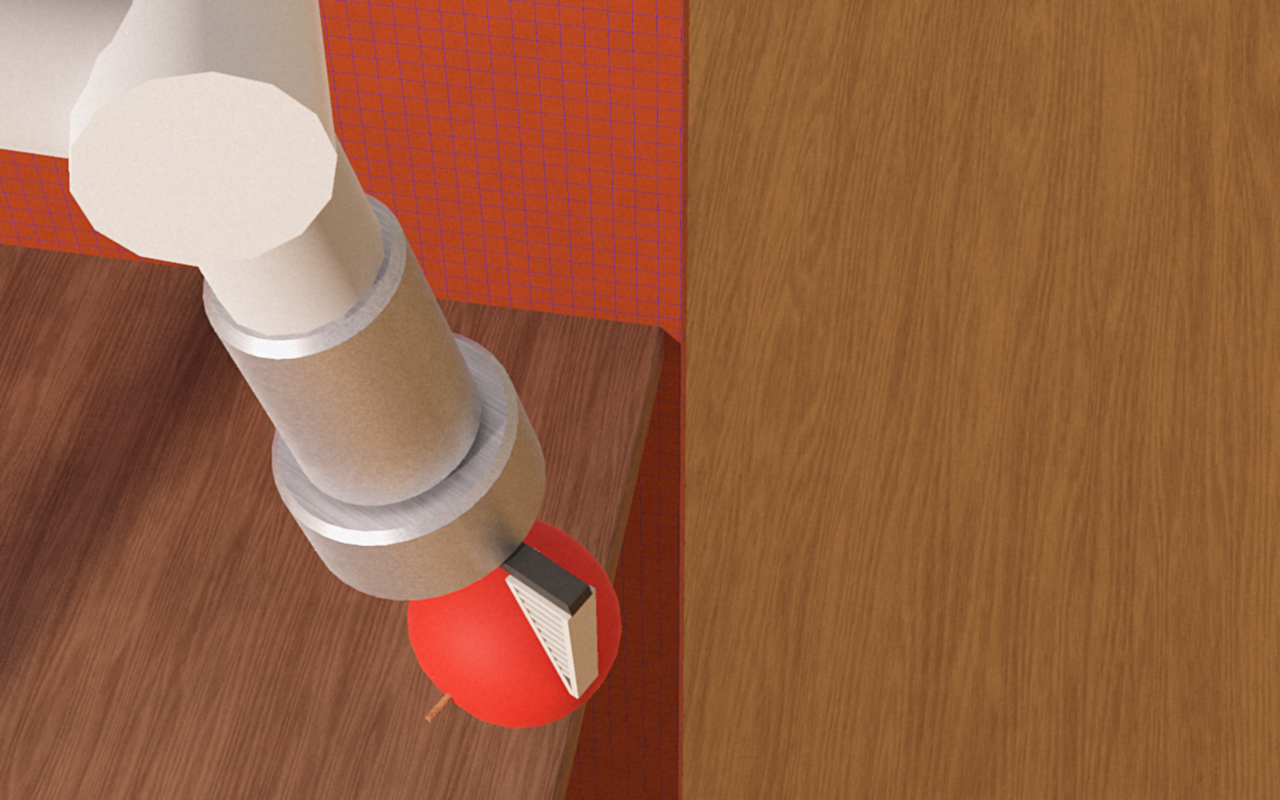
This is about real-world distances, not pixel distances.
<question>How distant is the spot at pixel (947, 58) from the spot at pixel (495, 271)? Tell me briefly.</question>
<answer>Looks like 128.1 cm.</answer>
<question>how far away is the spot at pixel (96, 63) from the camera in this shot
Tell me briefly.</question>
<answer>Around 48.1 cm.</answer>
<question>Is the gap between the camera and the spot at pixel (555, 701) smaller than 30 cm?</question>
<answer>Nope.</answer>
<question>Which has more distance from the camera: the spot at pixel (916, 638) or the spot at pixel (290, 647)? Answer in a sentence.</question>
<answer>It would be the spot at pixel (916, 638).</answer>
